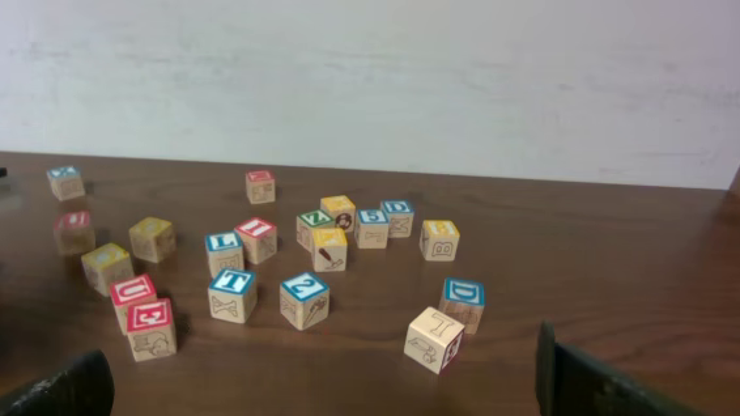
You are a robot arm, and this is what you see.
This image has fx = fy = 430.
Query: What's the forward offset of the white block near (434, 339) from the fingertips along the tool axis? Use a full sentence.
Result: The white block near (434, 339) lies ahead of the gripper tips, along the gripper axis, by 168 millimeters.
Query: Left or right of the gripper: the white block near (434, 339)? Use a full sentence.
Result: To center on the white block near (434, 339), the arm must translate right.
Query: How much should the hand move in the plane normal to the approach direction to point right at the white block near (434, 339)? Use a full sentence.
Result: The in-plane displacement from the gripper axis to the white block near (434, 339) amounts to 79 millimeters right and 119 millimeters down.
